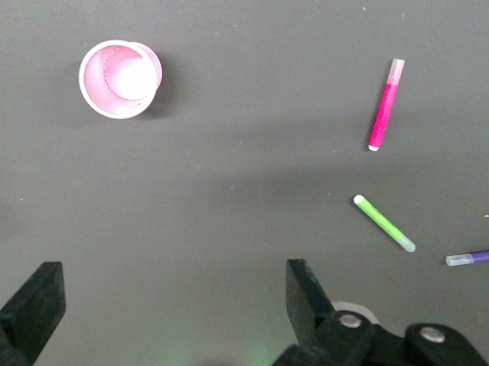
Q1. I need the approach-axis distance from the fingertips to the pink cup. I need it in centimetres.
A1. about 37.0 centimeters

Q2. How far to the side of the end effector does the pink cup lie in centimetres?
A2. 10.0 centimeters left

